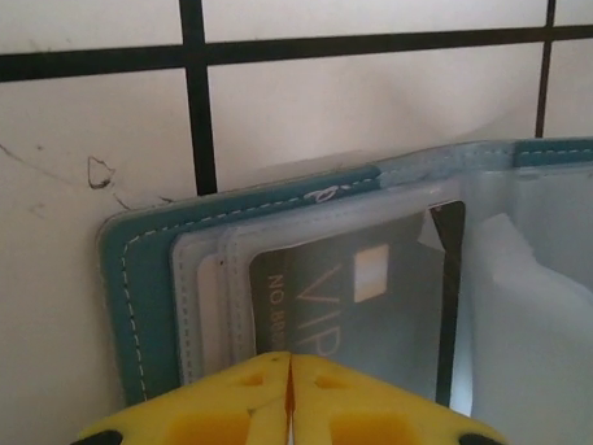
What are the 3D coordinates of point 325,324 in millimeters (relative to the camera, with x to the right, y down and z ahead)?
(6, 21, 106)

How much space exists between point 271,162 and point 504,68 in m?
0.069

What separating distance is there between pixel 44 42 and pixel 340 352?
8.0 centimetres

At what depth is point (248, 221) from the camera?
93mm

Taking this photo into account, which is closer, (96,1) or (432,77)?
(96,1)

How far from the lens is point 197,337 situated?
0.092 m

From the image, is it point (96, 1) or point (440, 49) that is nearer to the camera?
point (96, 1)

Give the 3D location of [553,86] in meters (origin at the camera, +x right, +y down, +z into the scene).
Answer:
(0.071, -0.038, 0.141)

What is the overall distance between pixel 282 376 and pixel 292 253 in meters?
0.025

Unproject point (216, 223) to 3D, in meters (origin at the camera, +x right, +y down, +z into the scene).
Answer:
(-0.014, 0.000, 0.090)

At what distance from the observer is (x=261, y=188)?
9.3cm

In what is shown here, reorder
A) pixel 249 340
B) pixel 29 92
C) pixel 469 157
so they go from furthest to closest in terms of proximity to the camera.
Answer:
pixel 469 157 → pixel 249 340 → pixel 29 92

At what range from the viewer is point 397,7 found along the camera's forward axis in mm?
104

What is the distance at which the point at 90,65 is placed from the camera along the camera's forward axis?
0.076 meters

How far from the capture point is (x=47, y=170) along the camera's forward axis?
77mm

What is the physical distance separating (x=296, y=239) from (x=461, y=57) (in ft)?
0.199

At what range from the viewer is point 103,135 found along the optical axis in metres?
0.080

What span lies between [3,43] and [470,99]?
0.327 feet

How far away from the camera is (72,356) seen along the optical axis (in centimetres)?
8.8

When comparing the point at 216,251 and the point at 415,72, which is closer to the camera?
the point at 216,251

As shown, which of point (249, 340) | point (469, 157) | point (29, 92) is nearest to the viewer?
point (29, 92)

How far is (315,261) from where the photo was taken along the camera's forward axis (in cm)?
10.1
